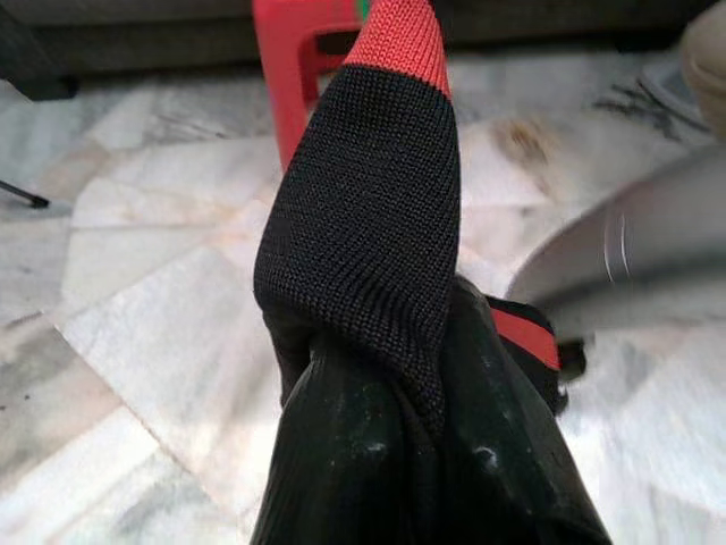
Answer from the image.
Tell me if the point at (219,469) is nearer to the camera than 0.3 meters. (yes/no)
No

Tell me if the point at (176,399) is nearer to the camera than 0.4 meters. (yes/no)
No

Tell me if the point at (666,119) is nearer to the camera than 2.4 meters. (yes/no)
Yes

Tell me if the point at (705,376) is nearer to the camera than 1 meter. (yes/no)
Yes

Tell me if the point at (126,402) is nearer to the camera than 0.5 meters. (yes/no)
No

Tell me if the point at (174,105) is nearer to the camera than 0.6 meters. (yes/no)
No

